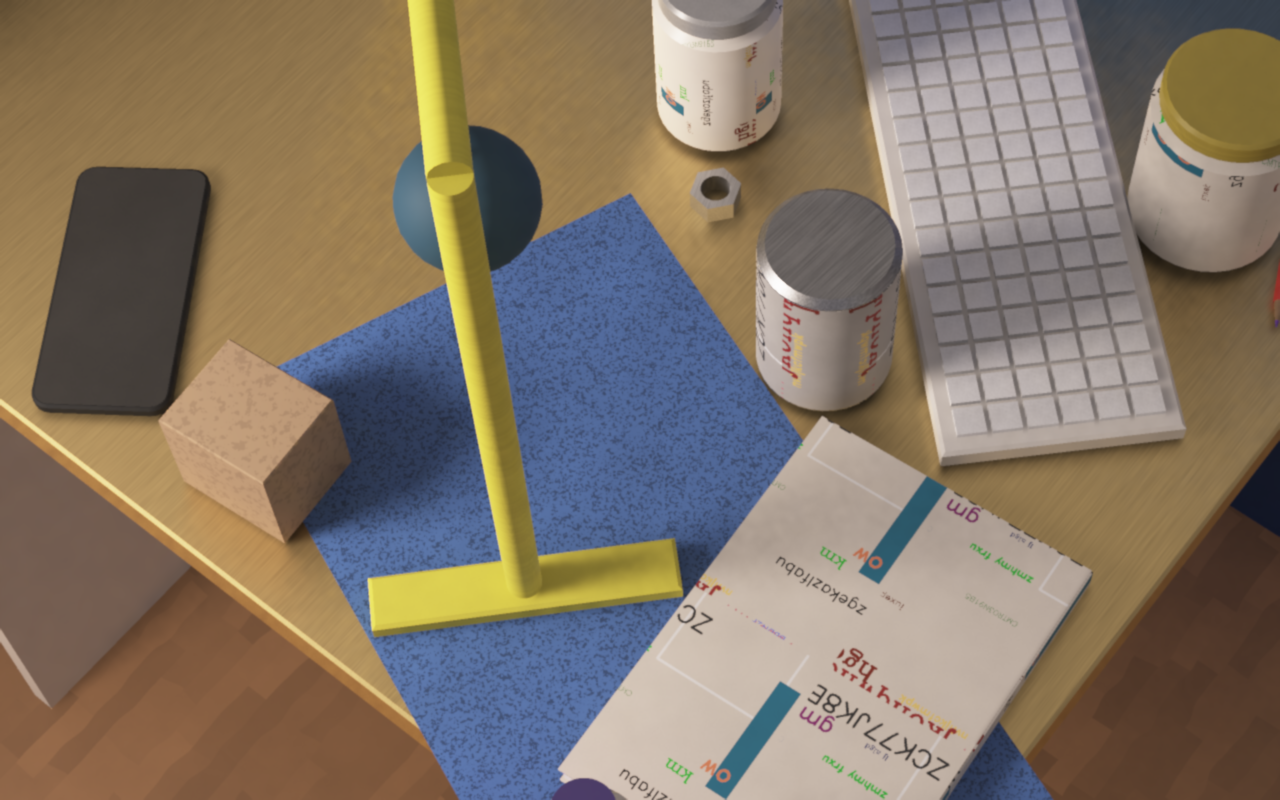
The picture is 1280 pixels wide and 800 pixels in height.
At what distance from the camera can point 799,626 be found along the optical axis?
1224 millimetres

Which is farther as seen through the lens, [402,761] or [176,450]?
[402,761]

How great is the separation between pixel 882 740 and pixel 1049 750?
2.655ft

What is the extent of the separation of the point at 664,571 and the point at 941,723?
162mm

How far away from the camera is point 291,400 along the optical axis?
1.240 m

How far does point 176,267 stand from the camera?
135.5 cm

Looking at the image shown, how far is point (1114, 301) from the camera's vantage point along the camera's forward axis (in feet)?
4.301

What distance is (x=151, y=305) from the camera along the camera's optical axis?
134.3 cm

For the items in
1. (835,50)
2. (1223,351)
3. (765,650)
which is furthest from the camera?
(835,50)

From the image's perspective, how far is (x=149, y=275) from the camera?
4.440 feet

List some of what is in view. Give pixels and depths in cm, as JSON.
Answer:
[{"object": "keyboard", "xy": [1013, 230], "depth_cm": 133.6}, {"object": "phone", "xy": [122, 292], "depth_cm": 134.8}]

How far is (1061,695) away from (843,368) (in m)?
0.201

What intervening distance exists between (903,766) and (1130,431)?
22.6 cm

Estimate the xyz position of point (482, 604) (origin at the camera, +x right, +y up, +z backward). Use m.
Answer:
(-0.081, -0.105, -1.240)

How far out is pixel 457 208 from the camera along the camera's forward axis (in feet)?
3.067

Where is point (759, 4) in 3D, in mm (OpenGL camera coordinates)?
(64, 211, -1295)

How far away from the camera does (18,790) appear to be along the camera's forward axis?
1980 mm
